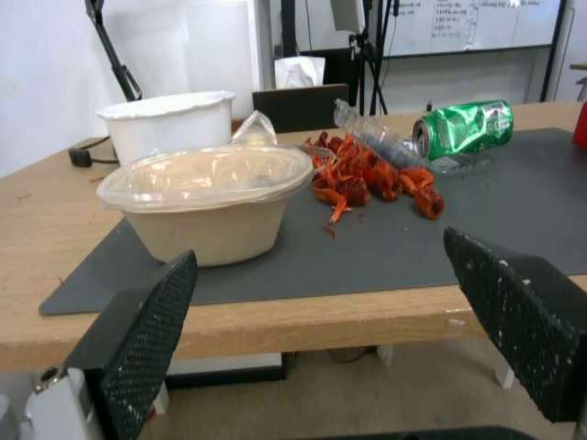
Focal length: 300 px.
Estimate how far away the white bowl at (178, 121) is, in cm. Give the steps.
Real span ≈ 18.9 cm
Edge pixels: (111, 136), (231, 111)
Span in the image = √((231 - 111)² + (136 - 111)²) = 123 px
Distance from the camera = focal length · real span / span in the image = 300 · 18.9 / 123 = 46.1 cm
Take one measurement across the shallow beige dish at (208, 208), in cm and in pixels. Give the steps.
Real span ≈ 13.1 cm
Edge pixels: (201, 150), (216, 264)
Span in the image = √((216 - 201)² + (264 - 150)²) = 115 px
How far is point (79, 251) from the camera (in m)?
0.346
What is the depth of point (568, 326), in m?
0.067
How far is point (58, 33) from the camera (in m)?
0.745
